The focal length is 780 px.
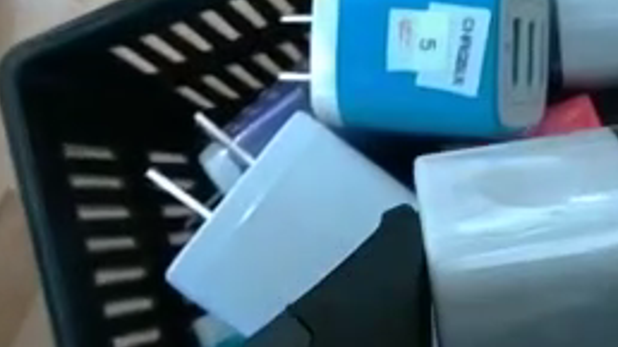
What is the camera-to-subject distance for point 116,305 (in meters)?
0.17

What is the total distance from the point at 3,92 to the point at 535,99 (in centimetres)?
10.5

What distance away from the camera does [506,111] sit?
13.2 cm

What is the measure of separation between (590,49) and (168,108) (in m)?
0.10

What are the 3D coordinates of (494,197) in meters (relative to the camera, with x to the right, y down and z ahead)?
(0.022, 0.003, 0.092)

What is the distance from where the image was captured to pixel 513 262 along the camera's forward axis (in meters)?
0.09

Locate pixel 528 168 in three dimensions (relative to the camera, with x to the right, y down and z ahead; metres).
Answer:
(0.027, 0.000, 0.094)

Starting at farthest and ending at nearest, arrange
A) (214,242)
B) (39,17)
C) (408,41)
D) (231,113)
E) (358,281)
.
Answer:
(39,17)
(231,113)
(214,242)
(408,41)
(358,281)

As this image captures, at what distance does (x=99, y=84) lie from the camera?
179mm

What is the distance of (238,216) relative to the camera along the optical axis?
0.15m

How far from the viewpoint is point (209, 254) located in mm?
157

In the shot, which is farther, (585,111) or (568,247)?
(585,111)

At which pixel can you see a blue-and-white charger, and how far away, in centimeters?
[429,53], 13.3 centimeters

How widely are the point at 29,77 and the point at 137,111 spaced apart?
0.084 feet

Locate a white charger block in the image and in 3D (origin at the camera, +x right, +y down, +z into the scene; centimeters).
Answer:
[537, 276], at (2.5, 1.2, 8.5)

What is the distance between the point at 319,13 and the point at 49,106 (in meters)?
0.06

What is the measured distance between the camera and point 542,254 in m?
0.09

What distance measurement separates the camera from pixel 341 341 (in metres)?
0.07

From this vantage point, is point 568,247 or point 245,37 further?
point 245,37
